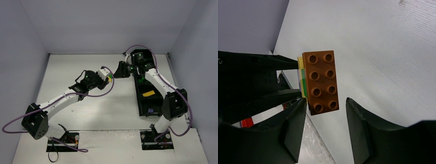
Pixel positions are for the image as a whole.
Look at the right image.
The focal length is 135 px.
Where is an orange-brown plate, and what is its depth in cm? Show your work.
Location: (320, 82)
Edge pixels: (317, 51), (324, 112)
Apparent size = sqrt((324 - 317)^2 + (112 - 51)^2) = 61 px
Physical size ≈ 6.1 cm
Distance from the camera = focal length * physical size / apparent size = 135 * 6.1 / 61 = 13.5 cm
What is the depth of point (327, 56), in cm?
13.3
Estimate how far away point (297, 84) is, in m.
0.56
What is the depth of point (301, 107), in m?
0.12
